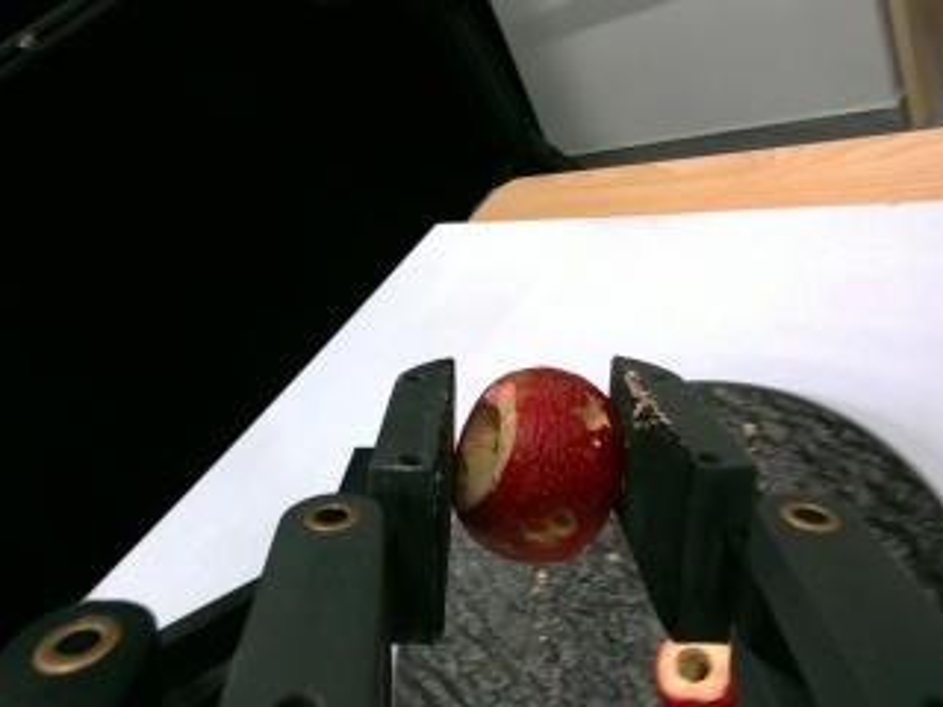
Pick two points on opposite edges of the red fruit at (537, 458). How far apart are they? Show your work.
True size ≈ 2.7 cm
Endpoints: (537, 369), (537, 561)
Apparent size = 561 - 369 = 192 px
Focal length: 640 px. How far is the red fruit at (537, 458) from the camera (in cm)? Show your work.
Depth = focal length · true size / apparent size = 640 · 2.7 / 192 = 9.0 cm
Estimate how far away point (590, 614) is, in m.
0.251
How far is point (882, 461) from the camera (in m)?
0.216
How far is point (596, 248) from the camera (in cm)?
44.5
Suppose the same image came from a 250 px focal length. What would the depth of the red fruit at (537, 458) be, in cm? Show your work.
Depth = focal length · true size / apparent size = 250 · 2.7 / 192 = 3.5 cm
